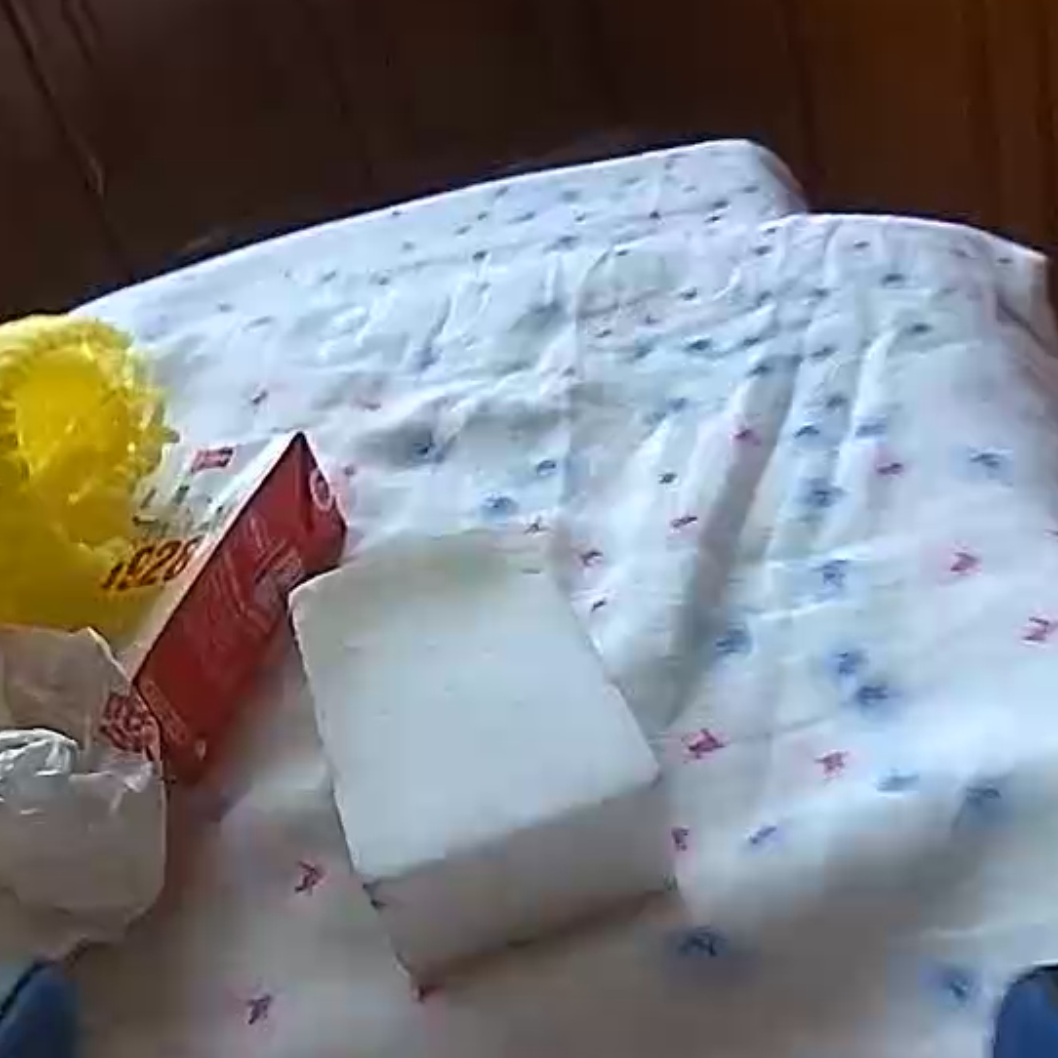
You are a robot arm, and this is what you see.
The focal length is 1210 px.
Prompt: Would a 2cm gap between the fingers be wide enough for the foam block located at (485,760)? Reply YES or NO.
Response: NO

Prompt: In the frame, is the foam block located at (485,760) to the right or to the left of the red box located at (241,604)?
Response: Right

